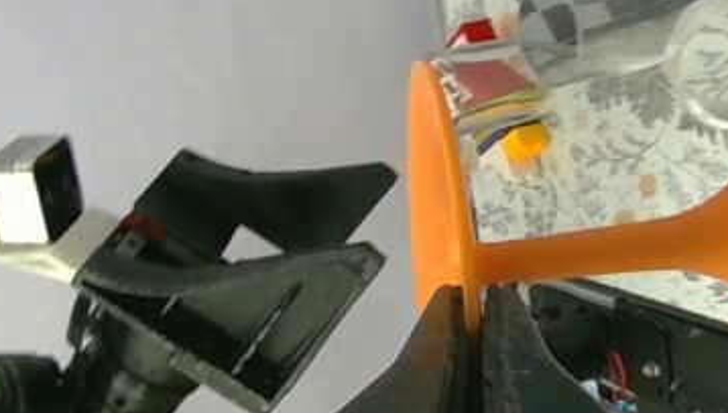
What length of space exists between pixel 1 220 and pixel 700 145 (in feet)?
1.53

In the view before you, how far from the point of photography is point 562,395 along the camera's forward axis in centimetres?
9.1

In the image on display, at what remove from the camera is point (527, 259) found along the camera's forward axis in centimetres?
15.2

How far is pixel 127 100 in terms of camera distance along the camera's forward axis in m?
0.91

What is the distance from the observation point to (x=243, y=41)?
3.114ft

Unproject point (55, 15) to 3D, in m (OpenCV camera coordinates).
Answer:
(-0.288, -0.182, 0.875)

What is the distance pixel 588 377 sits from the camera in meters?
0.79

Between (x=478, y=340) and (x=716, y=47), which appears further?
(x=716, y=47)

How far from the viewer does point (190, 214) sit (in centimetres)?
47.3

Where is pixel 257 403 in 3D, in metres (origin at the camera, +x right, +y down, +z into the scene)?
(-0.044, 0.085, 0.391)

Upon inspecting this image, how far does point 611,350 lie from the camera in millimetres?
775

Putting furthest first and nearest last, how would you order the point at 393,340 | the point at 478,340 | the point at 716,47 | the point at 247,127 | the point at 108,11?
the point at 393,340, the point at 247,127, the point at 108,11, the point at 716,47, the point at 478,340

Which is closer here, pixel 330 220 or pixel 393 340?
pixel 330 220

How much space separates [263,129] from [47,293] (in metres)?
0.27

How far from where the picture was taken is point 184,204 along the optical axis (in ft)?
1.55

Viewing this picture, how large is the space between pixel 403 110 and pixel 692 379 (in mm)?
479

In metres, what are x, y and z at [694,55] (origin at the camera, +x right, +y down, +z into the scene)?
(0.148, -0.068, 0.377)

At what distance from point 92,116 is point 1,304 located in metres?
0.20

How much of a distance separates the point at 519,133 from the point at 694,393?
0.908ft

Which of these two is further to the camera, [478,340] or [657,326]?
[657,326]

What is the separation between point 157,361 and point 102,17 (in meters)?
0.55

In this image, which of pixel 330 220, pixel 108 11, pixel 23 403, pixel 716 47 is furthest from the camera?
pixel 108 11

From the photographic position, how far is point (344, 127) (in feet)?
3.31
